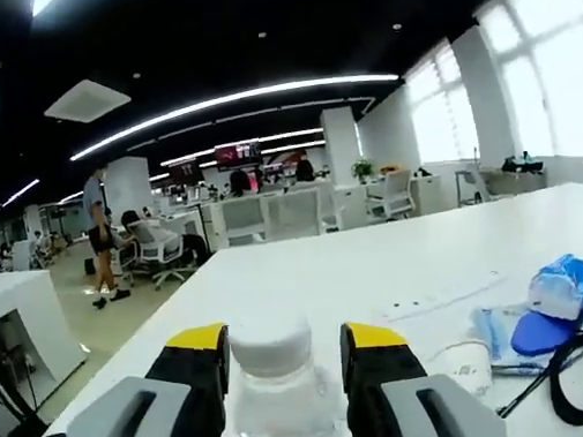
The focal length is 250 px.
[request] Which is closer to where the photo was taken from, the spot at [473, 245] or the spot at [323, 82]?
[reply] Comparing the spot at [473, 245] and the spot at [323, 82], the smaller distance from the camera belongs to the spot at [473, 245].
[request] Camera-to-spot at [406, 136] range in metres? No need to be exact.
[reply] Looking through the camera, the spot at [406, 136] is about 4.4 metres away.
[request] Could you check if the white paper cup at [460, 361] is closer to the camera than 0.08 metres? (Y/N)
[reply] N
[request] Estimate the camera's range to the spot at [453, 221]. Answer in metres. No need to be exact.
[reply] The camera sees the spot at [453, 221] at a depth of 0.7 metres.
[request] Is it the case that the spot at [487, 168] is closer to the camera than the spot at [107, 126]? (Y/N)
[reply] Y
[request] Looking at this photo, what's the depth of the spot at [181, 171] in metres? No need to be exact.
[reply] Looking through the camera, the spot at [181, 171] is about 3.4 metres away.
